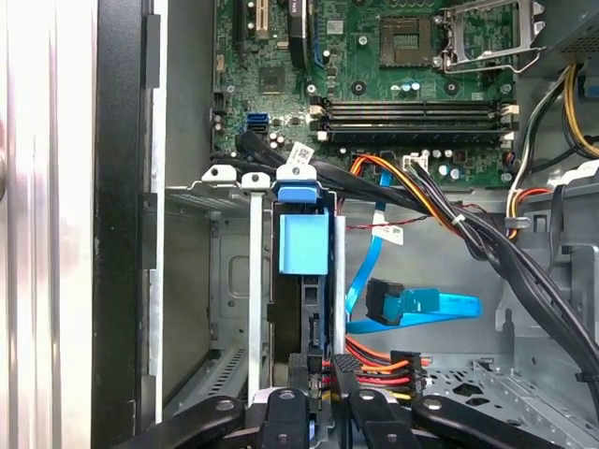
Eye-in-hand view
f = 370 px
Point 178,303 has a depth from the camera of 9 in.
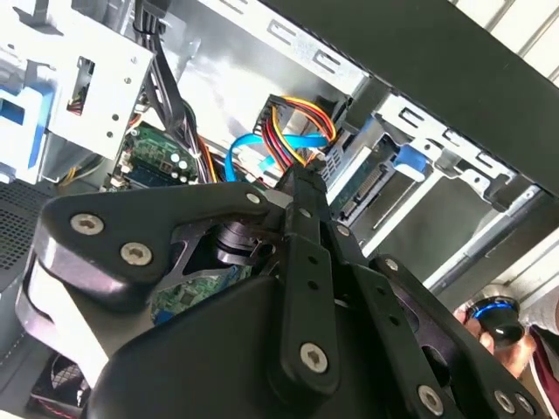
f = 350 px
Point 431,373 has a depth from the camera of 3 in.
